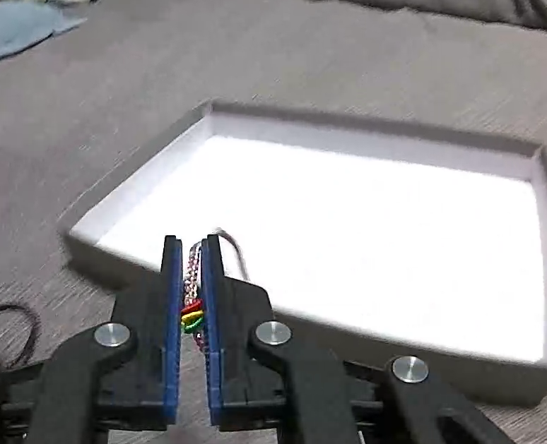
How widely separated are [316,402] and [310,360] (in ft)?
0.037

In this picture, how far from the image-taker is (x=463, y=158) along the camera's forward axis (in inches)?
12.29

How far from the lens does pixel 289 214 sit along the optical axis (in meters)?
0.303

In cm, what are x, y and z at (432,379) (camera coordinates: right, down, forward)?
(3.2, 3.1, 7.7)

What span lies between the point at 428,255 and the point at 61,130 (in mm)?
379

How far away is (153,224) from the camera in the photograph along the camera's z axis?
301 millimetres

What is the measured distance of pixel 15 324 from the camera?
224 millimetres

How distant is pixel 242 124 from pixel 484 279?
9.39 inches

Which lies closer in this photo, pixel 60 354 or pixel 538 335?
pixel 60 354

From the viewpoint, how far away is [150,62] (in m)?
0.548

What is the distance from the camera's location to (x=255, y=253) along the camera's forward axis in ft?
0.902

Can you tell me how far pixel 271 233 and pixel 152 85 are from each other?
299mm

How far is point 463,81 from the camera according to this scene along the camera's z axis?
439mm

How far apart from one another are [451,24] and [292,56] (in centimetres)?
28.1

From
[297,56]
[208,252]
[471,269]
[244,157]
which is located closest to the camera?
[208,252]

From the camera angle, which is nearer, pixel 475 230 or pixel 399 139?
pixel 475 230

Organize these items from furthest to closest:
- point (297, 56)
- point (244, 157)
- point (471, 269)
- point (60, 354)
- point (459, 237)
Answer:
point (297, 56)
point (244, 157)
point (459, 237)
point (471, 269)
point (60, 354)

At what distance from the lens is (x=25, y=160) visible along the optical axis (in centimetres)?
37.6

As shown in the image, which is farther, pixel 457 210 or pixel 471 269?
pixel 457 210

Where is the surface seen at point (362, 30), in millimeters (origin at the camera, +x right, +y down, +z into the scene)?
(139, -271, 583)

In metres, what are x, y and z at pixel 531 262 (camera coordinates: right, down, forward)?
(0.165, 0.033, 0.242)

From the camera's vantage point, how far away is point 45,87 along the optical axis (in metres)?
0.516

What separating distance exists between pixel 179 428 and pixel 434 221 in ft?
0.662
